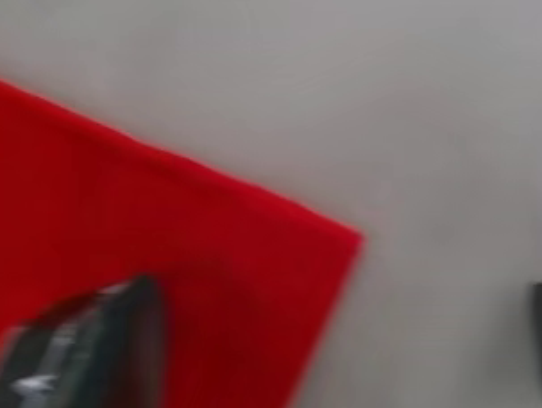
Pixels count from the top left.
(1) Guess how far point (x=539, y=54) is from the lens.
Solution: It's about 103 millimetres away.
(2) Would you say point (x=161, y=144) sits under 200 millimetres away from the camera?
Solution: yes
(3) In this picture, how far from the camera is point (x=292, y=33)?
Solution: Roughly 103 millimetres.
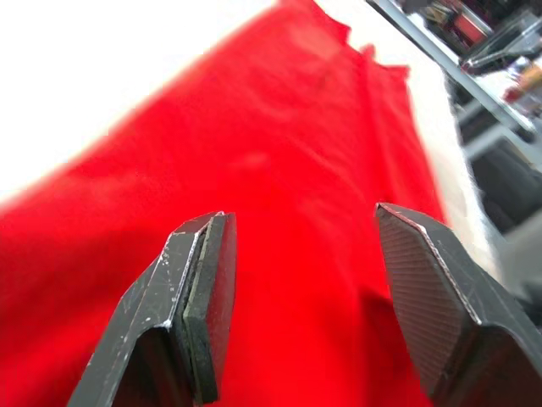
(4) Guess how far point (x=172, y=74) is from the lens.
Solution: It's about 164 millimetres away.
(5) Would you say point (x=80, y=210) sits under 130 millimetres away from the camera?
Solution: yes
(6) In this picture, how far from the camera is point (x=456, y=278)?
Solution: Roughly 61 millimetres.
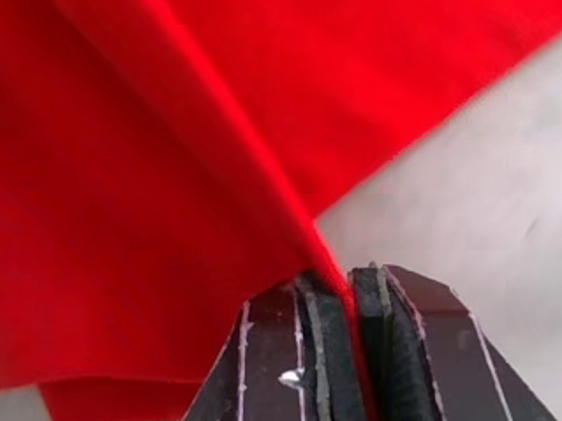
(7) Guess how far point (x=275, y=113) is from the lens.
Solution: It's about 110 millimetres away.
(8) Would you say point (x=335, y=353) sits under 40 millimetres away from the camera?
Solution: no
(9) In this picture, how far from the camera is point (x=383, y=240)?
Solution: Roughly 122 millimetres.
